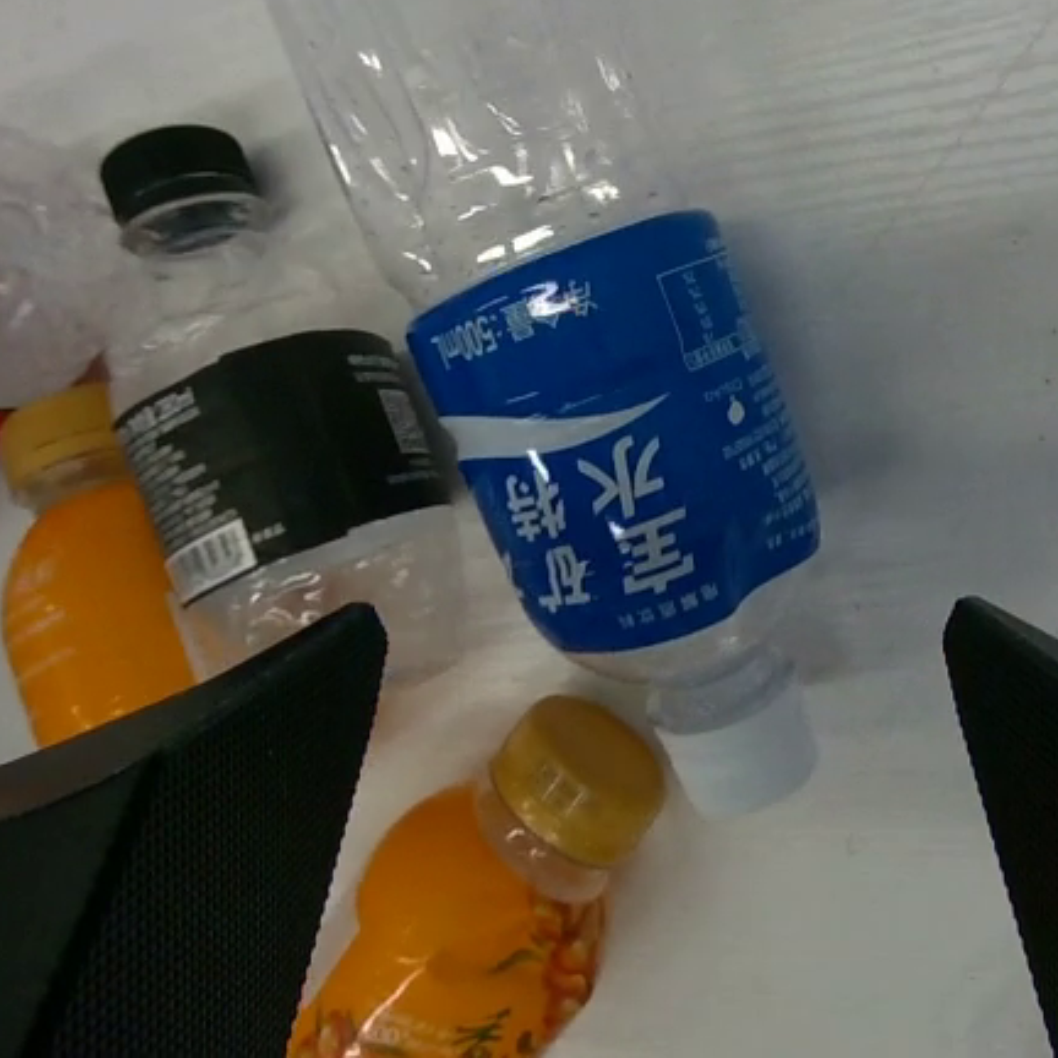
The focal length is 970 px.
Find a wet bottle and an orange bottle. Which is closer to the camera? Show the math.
Wet bottle: at (292, 483), depth: about 19.1 cm
Orange bottle: at (471, 958), depth: about 21.1 cm
Compare the depths: 19.1 < 21.1
Answer: wet bottle
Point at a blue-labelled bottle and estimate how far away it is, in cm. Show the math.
Position in the image: (591, 358)
Edges: (421, 374), (724, 248)
Span in pixels = sqrt((724 - 421)^2 + (374 - 248)^2) = 328 px
Physical span: about 5.9 cm
Depth = focal length * physical span / span in pixels = 970 * 5.9 / 328 = 17.4 cm
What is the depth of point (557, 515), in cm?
16.7
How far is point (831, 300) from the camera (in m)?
0.20
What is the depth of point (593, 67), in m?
0.21
